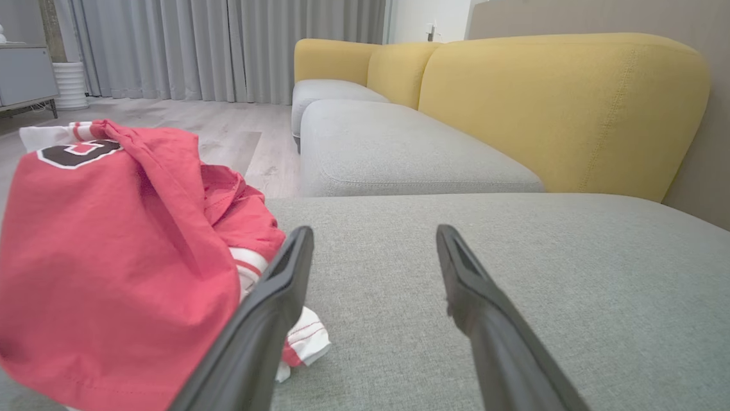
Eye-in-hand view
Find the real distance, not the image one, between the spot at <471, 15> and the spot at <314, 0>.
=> roughly 2.08 metres
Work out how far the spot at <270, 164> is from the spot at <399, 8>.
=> roughly 2.15 metres
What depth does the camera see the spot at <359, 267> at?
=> roughly 0.28 metres
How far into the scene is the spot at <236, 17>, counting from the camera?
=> roughly 3.08 metres
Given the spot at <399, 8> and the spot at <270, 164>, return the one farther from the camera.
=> the spot at <399, 8>
